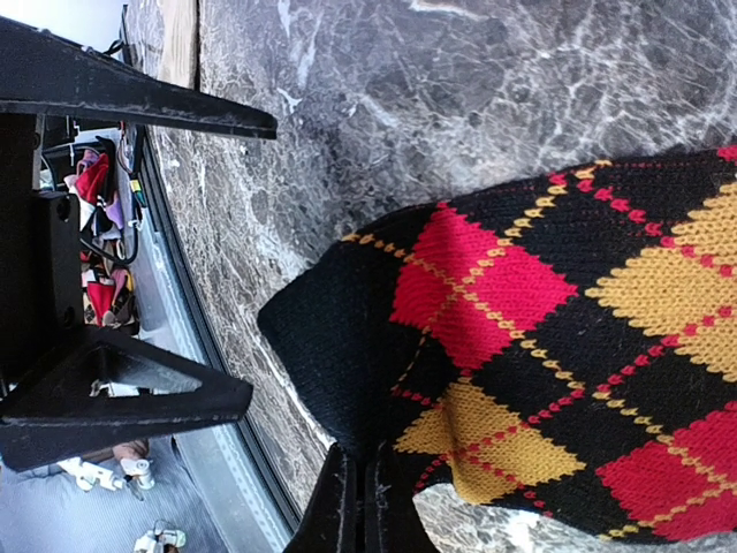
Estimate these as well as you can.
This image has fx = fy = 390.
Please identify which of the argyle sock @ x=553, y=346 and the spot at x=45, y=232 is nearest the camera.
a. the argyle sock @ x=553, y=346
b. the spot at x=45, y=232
a.
